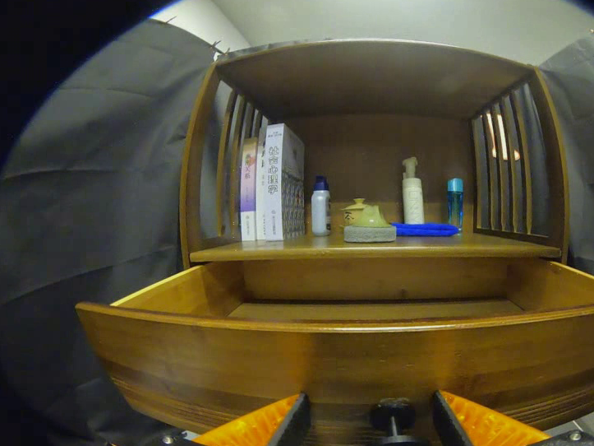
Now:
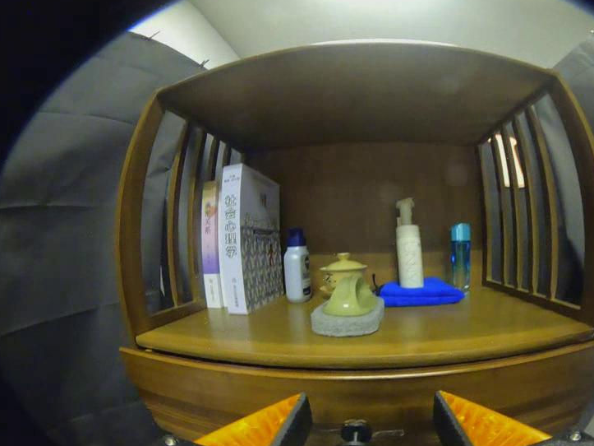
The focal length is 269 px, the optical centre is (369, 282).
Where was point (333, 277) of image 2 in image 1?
[351, 215]
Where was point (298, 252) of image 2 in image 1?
[323, 194]
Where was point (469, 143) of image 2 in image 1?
[464, 118]
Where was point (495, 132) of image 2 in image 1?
[486, 110]
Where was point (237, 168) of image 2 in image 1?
[280, 126]
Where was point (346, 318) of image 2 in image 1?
[373, 228]
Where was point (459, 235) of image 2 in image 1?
[454, 187]
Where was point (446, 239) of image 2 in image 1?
[443, 191]
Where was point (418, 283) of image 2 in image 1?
[420, 222]
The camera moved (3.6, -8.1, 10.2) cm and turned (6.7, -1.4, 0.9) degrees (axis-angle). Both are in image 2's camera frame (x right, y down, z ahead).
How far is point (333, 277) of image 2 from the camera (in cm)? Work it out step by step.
Match in image 1: (351, 215)
Lens distortion: too large to triangulate
Estimated depth ≈ 44.2 cm
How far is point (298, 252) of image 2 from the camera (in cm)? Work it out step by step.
Match in image 1: (323, 194)
Lens distortion: too large to triangulate
Estimated depth ≈ 42.7 cm
